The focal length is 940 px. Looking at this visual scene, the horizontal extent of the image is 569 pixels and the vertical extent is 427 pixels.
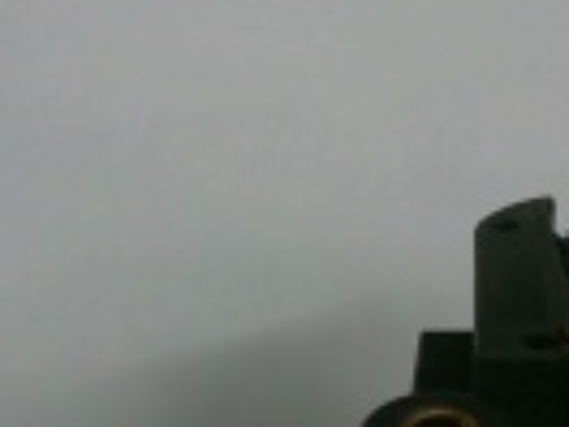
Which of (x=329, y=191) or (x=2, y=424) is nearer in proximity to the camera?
(x=2, y=424)

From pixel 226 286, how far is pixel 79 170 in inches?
1.32

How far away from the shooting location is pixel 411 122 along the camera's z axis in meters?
0.183

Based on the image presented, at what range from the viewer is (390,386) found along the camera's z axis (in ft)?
0.485

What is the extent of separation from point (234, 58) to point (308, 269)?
0.167 ft

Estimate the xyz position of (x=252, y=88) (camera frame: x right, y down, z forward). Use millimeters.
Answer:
(-5, -24, 186)

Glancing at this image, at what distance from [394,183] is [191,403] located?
0.056 m

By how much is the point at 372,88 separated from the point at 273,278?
50mm

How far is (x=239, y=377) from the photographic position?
0.148m

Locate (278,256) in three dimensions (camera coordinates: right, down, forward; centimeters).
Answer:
(0.0, 0.7, 16.2)

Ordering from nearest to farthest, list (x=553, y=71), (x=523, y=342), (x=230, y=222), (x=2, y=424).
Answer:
(x=523, y=342) < (x=2, y=424) < (x=230, y=222) < (x=553, y=71)

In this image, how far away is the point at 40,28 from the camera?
19.1 cm

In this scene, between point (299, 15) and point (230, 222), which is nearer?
point (230, 222)

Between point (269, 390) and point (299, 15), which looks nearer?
point (269, 390)

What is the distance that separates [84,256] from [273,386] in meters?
0.038

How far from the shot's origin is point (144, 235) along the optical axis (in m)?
0.163

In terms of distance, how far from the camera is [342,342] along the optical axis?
6.00 inches

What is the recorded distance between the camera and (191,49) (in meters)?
0.191

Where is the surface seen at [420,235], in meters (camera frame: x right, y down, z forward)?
(0.024, 0.004, 0.166)

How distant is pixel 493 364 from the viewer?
0.257ft

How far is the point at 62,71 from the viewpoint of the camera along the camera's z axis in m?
0.184

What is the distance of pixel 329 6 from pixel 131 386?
0.095m

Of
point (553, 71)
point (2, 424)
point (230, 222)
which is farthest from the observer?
point (553, 71)
